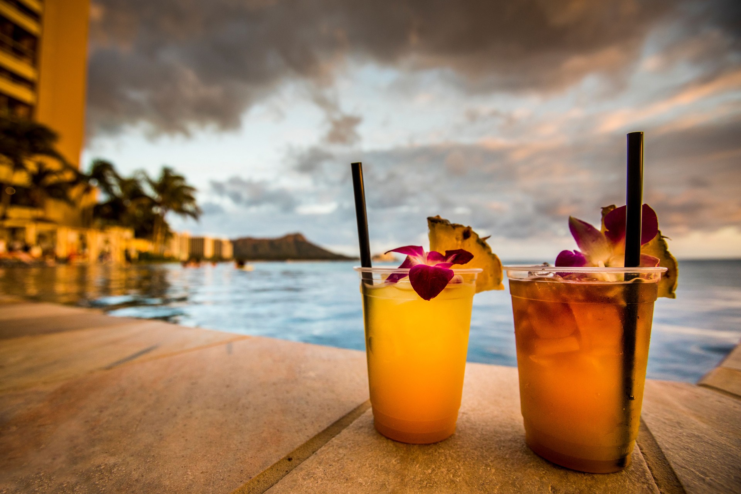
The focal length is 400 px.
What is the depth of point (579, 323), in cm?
22.9
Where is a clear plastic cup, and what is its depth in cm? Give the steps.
Pixel: (583, 359)
Endpoints: (582, 267), (583, 470)
Size in pixels = sqrt((583 - 582)^2 + (470 - 267)^2) = 203 px
Physical size ≈ 11.5 cm
Depth = focal length * physical size / size in pixels = 400 * 11.5 / 203 = 22.7 cm
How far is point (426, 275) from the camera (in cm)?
23.7
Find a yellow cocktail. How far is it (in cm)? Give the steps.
Pixel: (417, 354)
Endpoints: (407, 269), (417, 443)
Size in pixels = sqrt((417 - 407)^2 + (443 - 269)^2) = 174 px
Physical size ≈ 11.4 cm
Depth = focal length * physical size / size in pixels = 400 * 11.4 / 174 = 26.2 cm
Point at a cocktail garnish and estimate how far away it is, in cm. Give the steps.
Pixel: (614, 246)
Endpoints: (571, 234), (675, 259)
Size in pixels = sqrt((675 - 571)^2 + (259 - 234)^2) = 107 px
Physical size ≈ 6.5 cm
Depth = focal length * physical size / size in pixels = 400 * 6.5 / 107 = 24.3 cm
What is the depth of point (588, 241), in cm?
24.6
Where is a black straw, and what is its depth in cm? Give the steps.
Pixel: (633, 289)
Endpoints: (627, 464), (636, 132)
Size in pixels = sqrt((636 - 627)^2 + (464 - 132)^2) = 332 px
Physical size ≈ 18.5 cm
Depth = focal length * physical size / size in pixels = 400 * 18.5 / 332 = 22.3 cm
